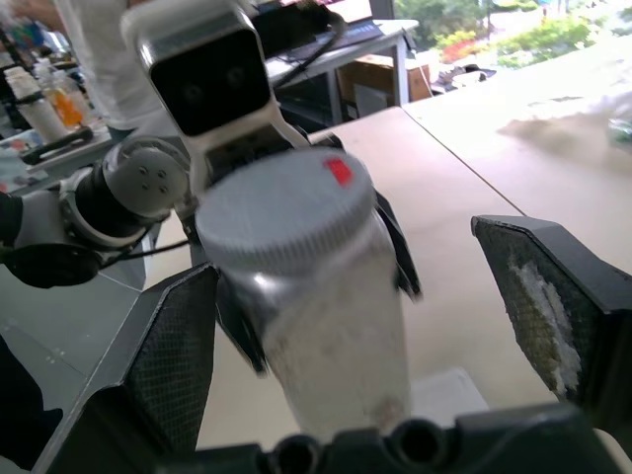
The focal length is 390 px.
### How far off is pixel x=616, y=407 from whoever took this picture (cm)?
6.4 centimeters, roughly.

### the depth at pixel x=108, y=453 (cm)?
Depth: 5.9 centimeters.

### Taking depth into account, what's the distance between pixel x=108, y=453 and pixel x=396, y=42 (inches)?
roughly 52.2 inches

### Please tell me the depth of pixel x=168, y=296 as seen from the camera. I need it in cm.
It's roughly 7.6 centimeters from the lens.

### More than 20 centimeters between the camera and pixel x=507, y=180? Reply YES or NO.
YES.

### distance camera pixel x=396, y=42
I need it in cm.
Around 119.0 centimeters.

